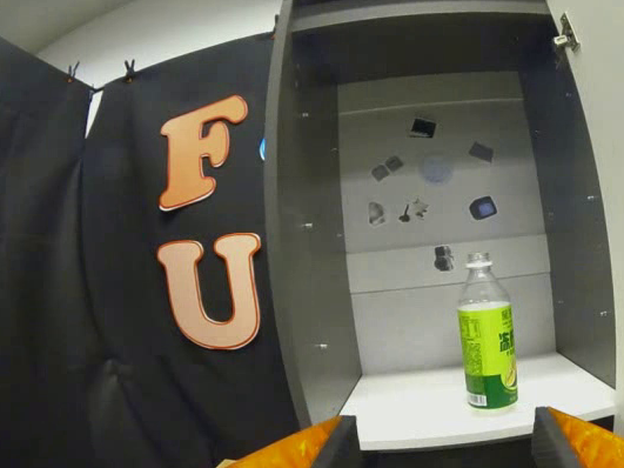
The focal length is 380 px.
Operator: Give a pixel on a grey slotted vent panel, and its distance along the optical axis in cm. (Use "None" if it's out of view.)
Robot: None
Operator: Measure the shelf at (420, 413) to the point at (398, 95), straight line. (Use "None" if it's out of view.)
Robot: 62.9cm
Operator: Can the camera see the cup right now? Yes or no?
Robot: no
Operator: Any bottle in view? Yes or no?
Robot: yes
